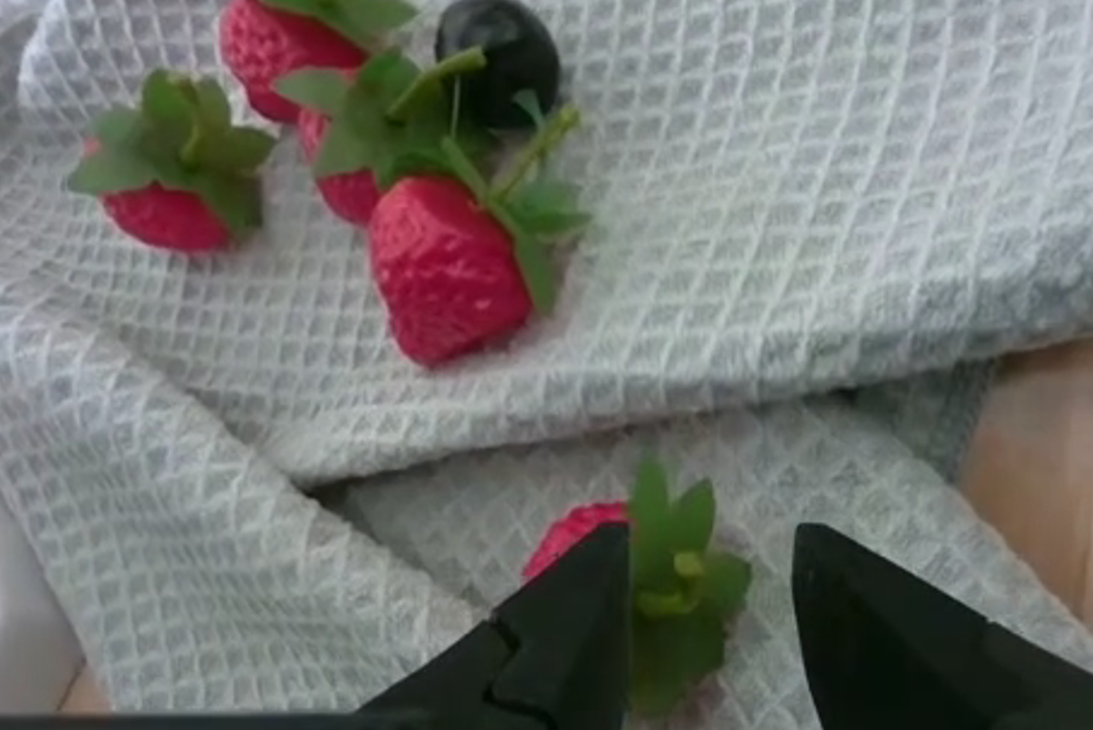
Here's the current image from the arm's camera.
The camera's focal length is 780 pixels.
**Which way across the photo must the strawberry @ 172,160 be dragged so that it reaches the red berry @ 439,244? Answer right or left.**
right

**Looking at this image, is the strawberry @ 172,160 placed to the right or the left of the small dark berry @ 487,22?**
left

**which way does the red berry @ 439,244 move in the image to get to the small dark berry @ 487,22, up or down?**
up

**To get the small dark berry @ 487,22 onto the strawberry @ 172,160, is the required image direction down or up?**
down

**Quick one: the red berry @ 439,244 wider than 5 centimetres?**
nope

